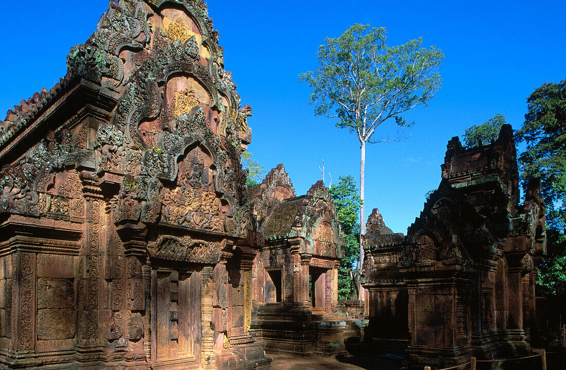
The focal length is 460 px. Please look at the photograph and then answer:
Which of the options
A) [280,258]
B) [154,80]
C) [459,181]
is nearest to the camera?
[154,80]

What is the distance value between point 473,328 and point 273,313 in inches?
358

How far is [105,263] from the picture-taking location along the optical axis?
297 inches

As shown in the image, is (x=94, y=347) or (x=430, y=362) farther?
(x=430, y=362)

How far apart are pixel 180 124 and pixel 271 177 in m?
13.7

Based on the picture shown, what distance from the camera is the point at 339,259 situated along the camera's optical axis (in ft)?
65.8

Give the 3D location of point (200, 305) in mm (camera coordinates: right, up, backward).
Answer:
(-1588, -2325, -8828)

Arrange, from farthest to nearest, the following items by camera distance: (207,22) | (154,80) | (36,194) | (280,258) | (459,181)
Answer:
1. (280,258)
2. (459,181)
3. (207,22)
4. (154,80)
5. (36,194)

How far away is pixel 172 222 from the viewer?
790cm

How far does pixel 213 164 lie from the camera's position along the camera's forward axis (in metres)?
8.81

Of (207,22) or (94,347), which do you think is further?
(207,22)

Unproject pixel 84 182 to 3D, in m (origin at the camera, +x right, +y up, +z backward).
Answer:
(-3.24, 0.04, -7.50)

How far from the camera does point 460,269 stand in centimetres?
944

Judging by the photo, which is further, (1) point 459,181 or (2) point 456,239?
(1) point 459,181

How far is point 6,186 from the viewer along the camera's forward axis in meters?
6.80

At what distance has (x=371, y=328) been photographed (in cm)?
1977

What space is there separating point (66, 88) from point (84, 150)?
1150 mm

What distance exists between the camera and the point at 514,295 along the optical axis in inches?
536

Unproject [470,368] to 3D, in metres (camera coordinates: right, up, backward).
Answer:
(3.99, -3.92, -9.79)

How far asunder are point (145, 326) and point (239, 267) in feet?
10.4

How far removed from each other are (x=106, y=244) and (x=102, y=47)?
3409 mm

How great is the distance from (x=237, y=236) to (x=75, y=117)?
3618 mm

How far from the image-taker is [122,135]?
25.4 feet
